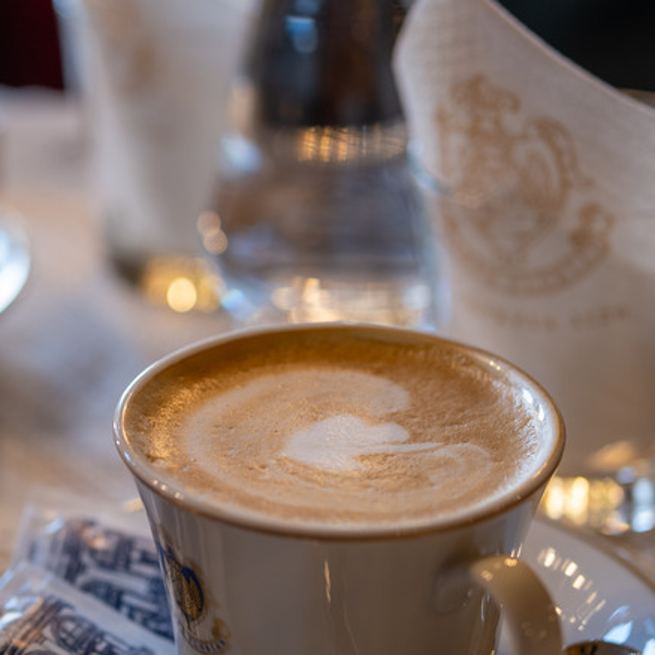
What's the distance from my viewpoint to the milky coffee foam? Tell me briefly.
Somewhere near 30.5 cm.

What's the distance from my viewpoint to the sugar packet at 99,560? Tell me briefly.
Somewhere near 33.7 cm.

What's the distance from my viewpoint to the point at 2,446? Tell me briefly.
Somewhere near 40.7 cm.

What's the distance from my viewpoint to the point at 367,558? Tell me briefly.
Somewhere near 27.4 cm.

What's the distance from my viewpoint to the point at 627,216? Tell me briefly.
Somewhere near 34.4 cm.

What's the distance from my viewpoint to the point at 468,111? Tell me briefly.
Somewhere near 35.9 cm.

